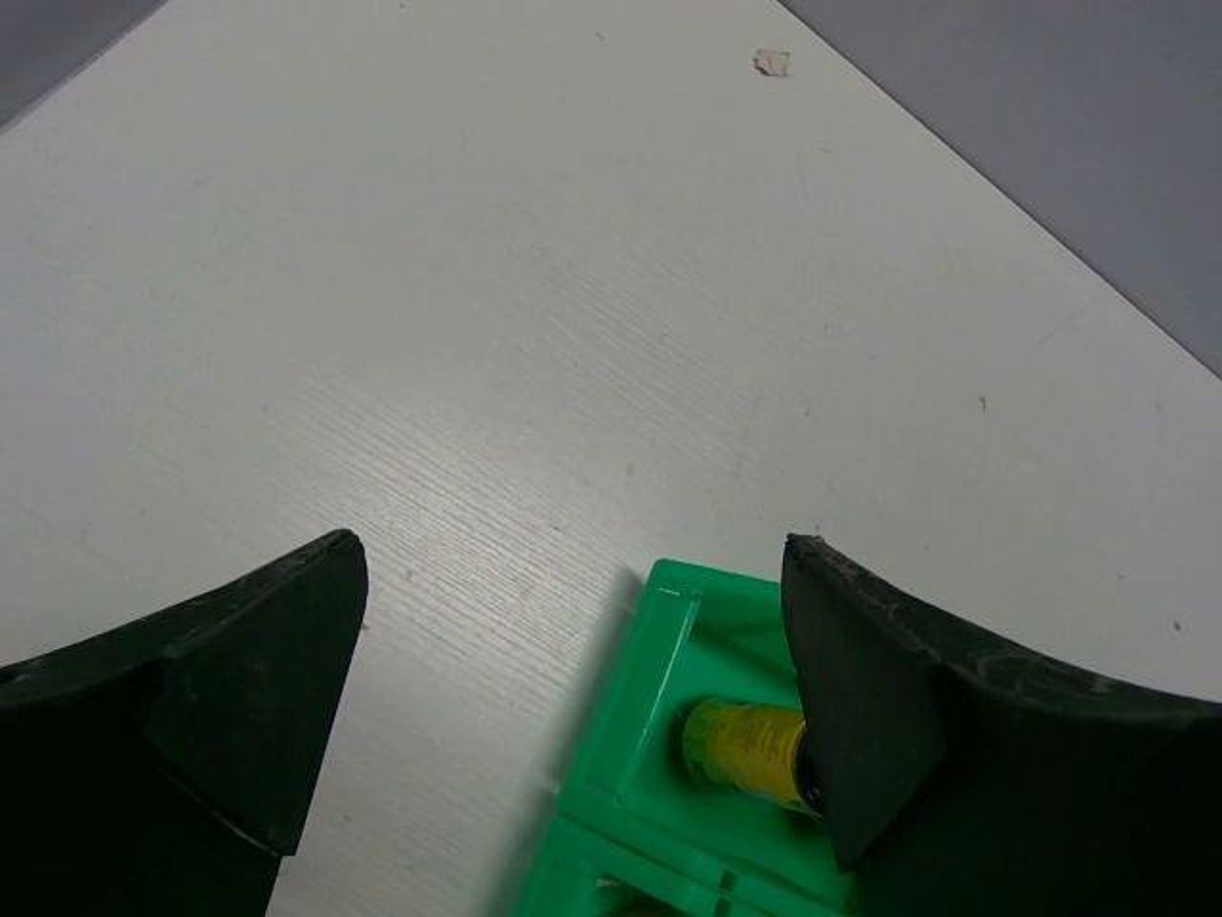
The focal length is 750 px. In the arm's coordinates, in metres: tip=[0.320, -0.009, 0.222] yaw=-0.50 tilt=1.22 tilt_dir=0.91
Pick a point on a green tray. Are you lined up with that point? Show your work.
Green tray: at (690, 606)
Where the gripper would land if lowered vertically: (410, 630)
Offset right in the picture ~ 0.119 m
Offset up in the picture ~ 0.011 m
Picture right, in the arm's axes = (cos(yaw), sin(yaw)) = (cos(-0.50), sin(-0.50)) = (0.878, -0.479)
Picture up, in the arm's axes = (-sin(yaw), cos(yaw)) = (0.479, 0.878)
Move = offset right * picture right + offset up * picture up = 0.119 * (0.878, -0.479) + 0.011 * (0.479, 0.878) = (0.110, -0.047) m
Goal = tip + move = (0.320, -0.009) + (0.110, -0.047) = (0.430, -0.056) m
Distance to move = sqrt(0.110**2 + (-0.047)**2) = 0.120 m
Lined up (within 0.02 m)? 0.120 >= 0.02, so no
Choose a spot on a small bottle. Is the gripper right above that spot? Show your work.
Small bottle: at (739, 746)
Where the gripper would land if lowered vertically: (410, 630)
Offset right in the picture ~ 0.130 m
Offset up in the picture ~ -0.049 m
Picture right, in the arm's axes = (cos(yaw), sin(yaw)) = (cos(-0.50), sin(-0.50)) = (0.878, -0.479)
Picture up, in the arm's axes = (-sin(yaw), cos(yaw)) = (0.479, 0.878)
Move = offset right * picture right + offset up * picture up = 0.130 * (0.878, -0.479) + (-0.049) * (0.479, 0.878) = (0.091, -0.105) m
Goal = tip + move = (0.320, -0.009) + (0.091, -0.105) = (0.411, -0.114) m
Distance to move = sqrt(0.091**2 + (-0.105)**2) = 0.139 m
Lined up (within 0.02 m)? 0.139 >= 0.02, so no
